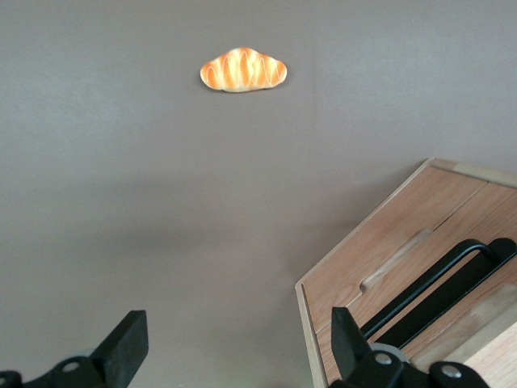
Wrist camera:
With respect to the picture, does the top drawer located at (485, 229) head down or up to reach the roll located at (244, 69)? Up
Taking the roll located at (244, 69) as the fixed target, in which direction, right or left, must the top drawer located at (485, 229) travel within the frame? Left
if the fingers only open to 10 cm, is the roll located at (244, 69) too wide for them? No
